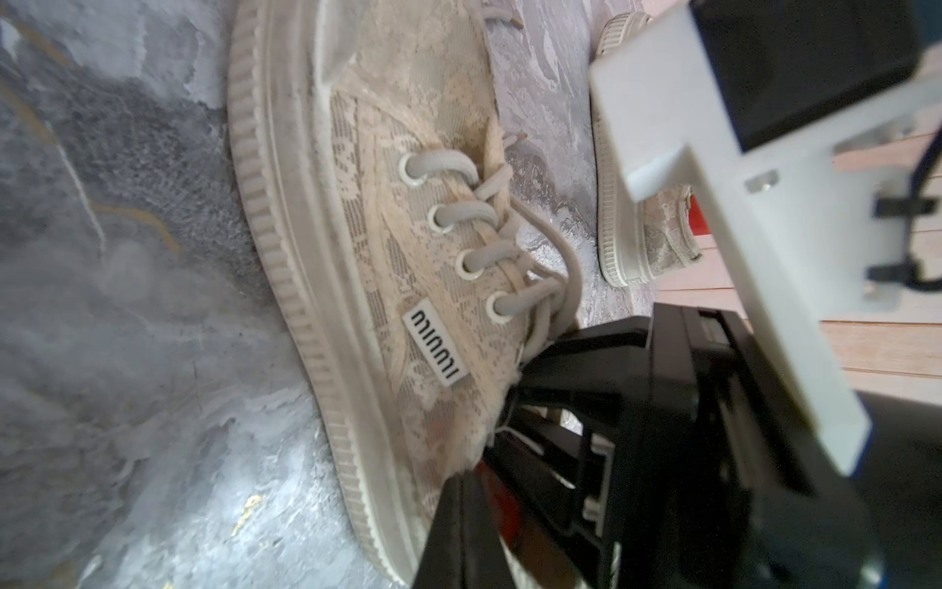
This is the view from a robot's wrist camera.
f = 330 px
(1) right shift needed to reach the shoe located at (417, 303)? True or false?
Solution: False
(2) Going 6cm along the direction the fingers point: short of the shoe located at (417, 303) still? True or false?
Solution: False
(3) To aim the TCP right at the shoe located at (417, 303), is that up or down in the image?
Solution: Up.
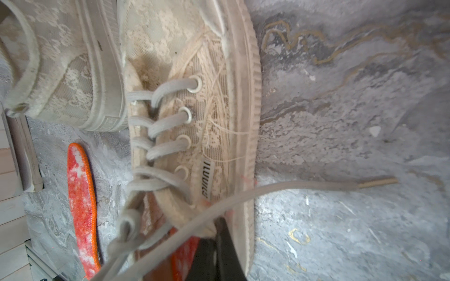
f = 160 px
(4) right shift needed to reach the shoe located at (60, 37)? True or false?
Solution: False
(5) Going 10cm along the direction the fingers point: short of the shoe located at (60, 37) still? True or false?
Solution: False
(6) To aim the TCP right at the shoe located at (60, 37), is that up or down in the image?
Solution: Up.
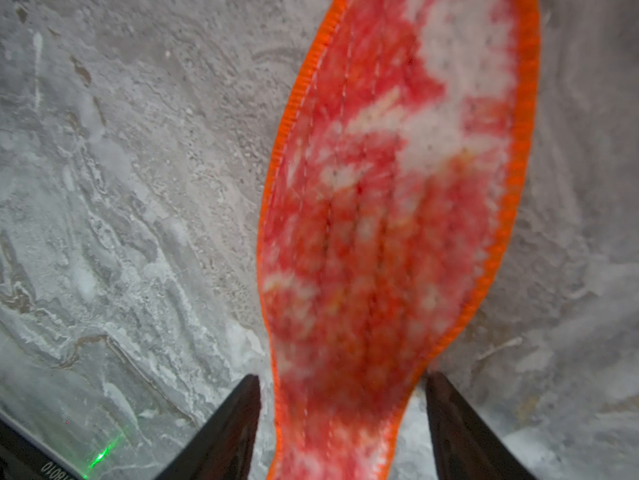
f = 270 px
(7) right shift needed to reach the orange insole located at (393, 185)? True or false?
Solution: True
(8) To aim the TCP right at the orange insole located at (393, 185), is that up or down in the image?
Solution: Up.
